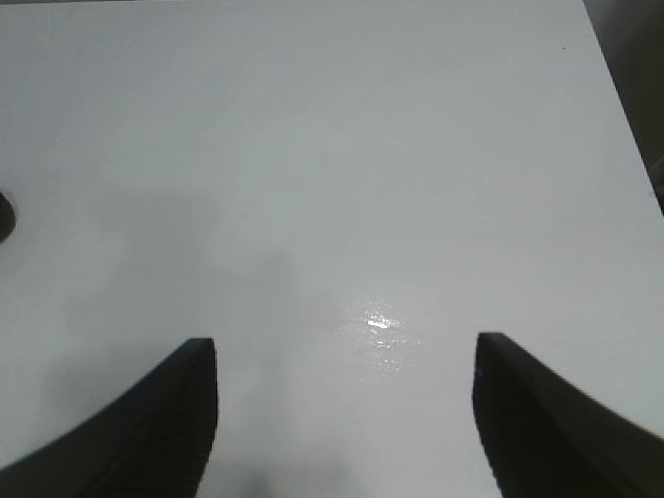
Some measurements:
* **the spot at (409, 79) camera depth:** 20.2 inches
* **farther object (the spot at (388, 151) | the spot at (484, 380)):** the spot at (388, 151)
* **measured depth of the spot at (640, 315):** 14.8 inches
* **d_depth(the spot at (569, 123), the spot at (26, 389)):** 5.2 inches
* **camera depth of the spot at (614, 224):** 16.4 inches
